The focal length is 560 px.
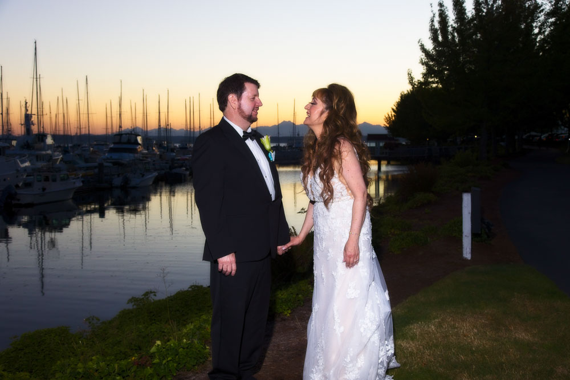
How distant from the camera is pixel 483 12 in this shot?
34.5 metres

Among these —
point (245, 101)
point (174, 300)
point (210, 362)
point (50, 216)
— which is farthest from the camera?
point (50, 216)

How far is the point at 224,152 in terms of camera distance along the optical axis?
414 cm

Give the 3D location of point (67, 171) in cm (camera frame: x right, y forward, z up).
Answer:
(-2194, 5684, 190)

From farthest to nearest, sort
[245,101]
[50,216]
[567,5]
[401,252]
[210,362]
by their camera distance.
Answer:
[567,5] > [50,216] > [401,252] > [210,362] > [245,101]

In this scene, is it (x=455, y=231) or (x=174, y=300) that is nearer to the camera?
(x=174, y=300)

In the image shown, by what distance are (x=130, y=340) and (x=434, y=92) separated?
109 feet

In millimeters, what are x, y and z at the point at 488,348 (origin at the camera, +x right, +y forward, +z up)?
(1901, 5270, -1482)

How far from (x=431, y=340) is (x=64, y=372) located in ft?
11.4

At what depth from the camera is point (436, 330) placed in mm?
5809

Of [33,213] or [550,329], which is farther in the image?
[33,213]

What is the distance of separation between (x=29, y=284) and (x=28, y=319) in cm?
467

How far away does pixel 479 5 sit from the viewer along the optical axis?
34656 mm

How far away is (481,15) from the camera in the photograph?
1348 inches

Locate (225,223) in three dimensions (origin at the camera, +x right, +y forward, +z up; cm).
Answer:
(-43, 406, -24)

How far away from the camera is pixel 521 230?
12.4m

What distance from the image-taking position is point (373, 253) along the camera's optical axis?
14.8 feet

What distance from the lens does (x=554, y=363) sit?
493 centimetres

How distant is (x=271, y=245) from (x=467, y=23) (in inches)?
1333

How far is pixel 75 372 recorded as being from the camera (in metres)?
4.88

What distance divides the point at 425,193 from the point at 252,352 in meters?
14.6

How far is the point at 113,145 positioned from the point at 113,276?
5225 centimetres

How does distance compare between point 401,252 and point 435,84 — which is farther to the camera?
point 435,84
